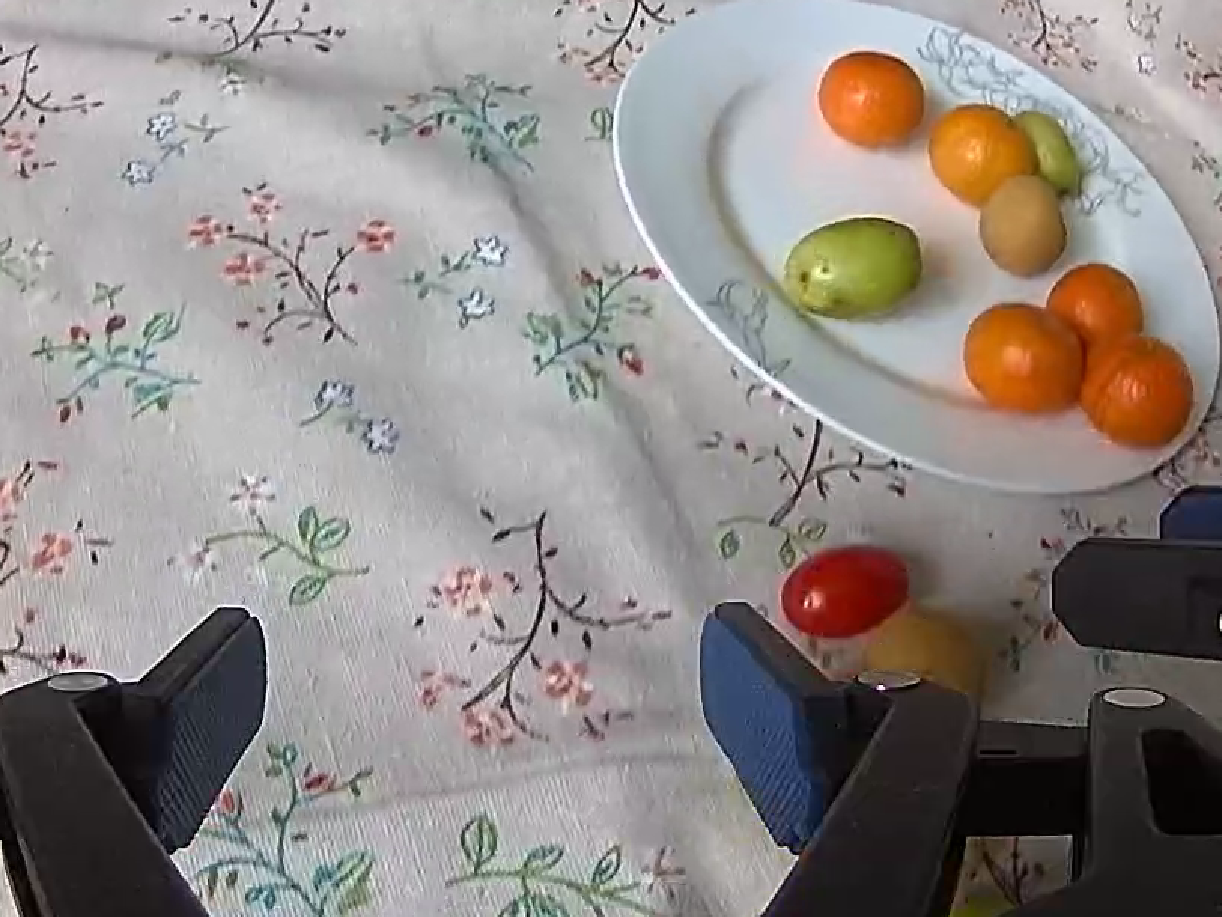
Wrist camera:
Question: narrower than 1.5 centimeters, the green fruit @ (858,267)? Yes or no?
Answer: no

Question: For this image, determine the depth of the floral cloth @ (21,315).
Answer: approximately 26.8 centimeters

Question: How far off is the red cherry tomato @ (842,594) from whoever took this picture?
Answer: approximately 23.1 centimeters

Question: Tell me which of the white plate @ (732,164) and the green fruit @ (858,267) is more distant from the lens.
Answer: the white plate

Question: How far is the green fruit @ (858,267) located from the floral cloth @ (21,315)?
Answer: approximately 21.5 centimeters

